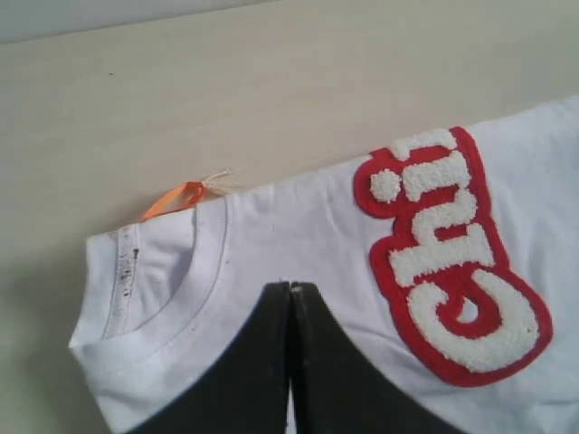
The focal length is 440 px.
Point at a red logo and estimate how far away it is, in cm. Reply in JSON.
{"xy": [441, 262], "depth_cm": 27.6}
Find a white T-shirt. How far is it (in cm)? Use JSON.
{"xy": [421, 180], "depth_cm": 28.2}
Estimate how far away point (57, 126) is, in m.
0.314
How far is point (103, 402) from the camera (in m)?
0.238
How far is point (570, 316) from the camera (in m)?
0.273
